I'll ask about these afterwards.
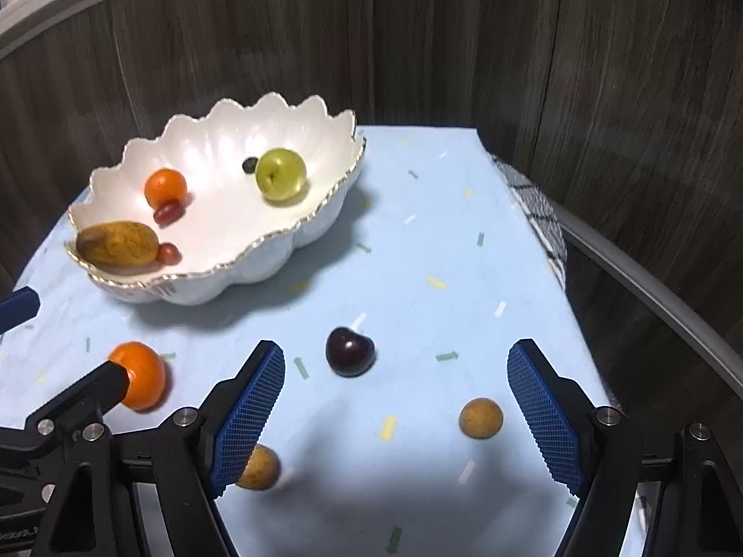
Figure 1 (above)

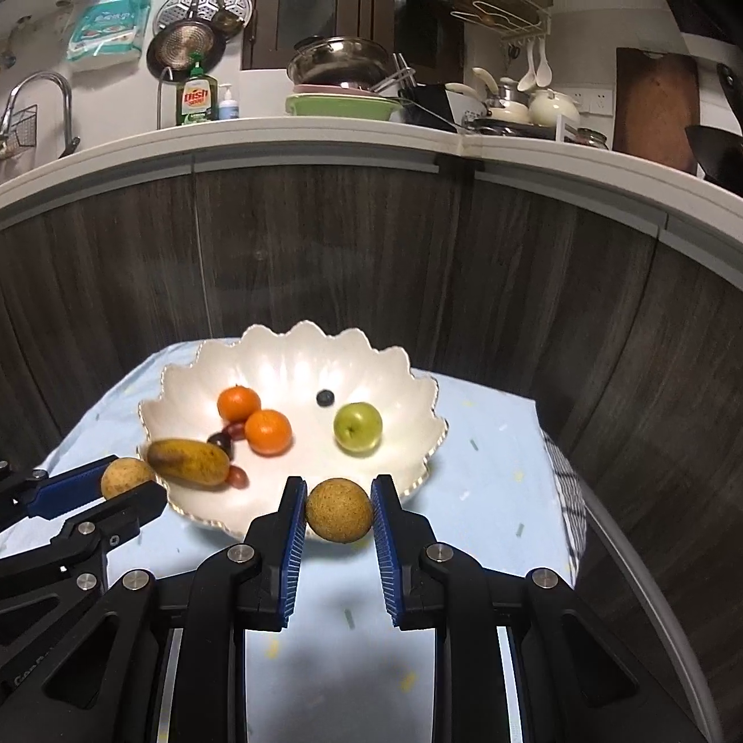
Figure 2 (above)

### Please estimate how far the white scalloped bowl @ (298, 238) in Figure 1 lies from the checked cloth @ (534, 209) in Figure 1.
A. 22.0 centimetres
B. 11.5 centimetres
A

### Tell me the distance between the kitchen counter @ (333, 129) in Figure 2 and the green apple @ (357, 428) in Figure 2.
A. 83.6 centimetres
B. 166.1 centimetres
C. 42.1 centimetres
C

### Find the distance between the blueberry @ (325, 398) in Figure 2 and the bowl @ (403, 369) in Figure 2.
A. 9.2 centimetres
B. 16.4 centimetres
A

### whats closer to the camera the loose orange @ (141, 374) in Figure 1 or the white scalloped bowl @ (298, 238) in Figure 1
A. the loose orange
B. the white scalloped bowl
A

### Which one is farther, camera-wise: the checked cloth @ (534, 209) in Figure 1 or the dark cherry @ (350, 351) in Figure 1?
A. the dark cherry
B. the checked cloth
B

